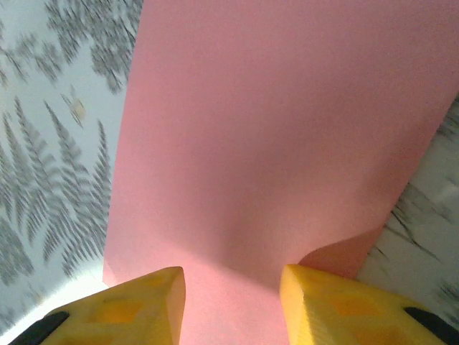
Query: For the next grasp on the pink sheet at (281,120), shift left or shift right?
Result: right
Query: in gripper frame, up/down to the pink sheet? I need it in centimeters. Digits only. Use signs: + is down.
Result: -5.0
Query: In gripper-forward terms, how far away is the pink sheet from the tips? I need it in centimeters. Digits only.
Result: 1.4
